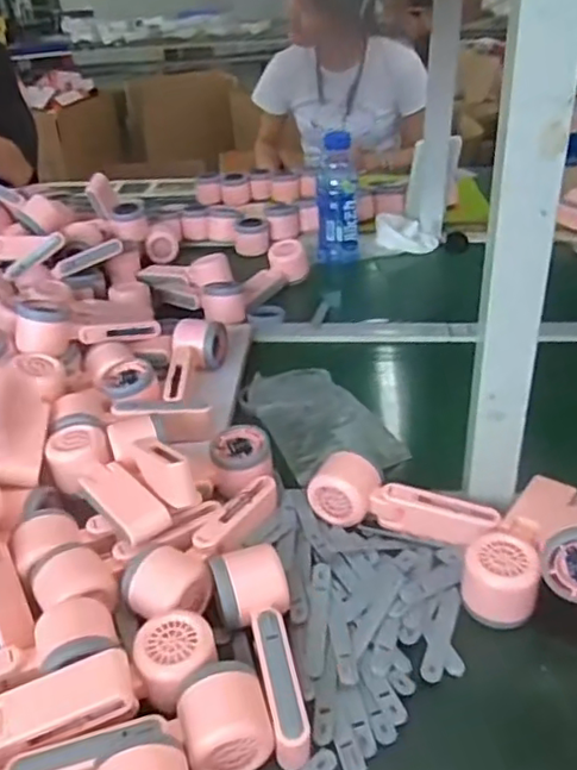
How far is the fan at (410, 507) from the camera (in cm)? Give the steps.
Opposite edges: (313, 476), (474, 540)
True span ≈ 15.6 cm
Apparent span = √((474 − 313)² + (540 − 476)²) = 173 px
Focal length ≈ 690 px
Depth = focal length × true span ÷ apparent span = 690 × 15.6 ÷ 173 = 62.2 cm
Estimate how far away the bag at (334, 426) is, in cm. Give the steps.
Opposite edges: (289, 371), (390, 475)
True span ≈ 16.4 cm
Apparent span = √((390 − 289)² + (475 − 371)²) = 145 px
Depth = focal length × true span ÷ apparent span = 690 × 16.4 ÷ 145 = 78.0 cm
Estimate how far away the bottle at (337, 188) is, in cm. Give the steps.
Opposite edges: (337, 130), (337, 264)
True span ≈ 21.9 cm
Apparent span = 264 − 130 = 134 px
Depth = focal length × true span ÷ apparent span = 690 × 21.9 ÷ 134 = 112.8 cm
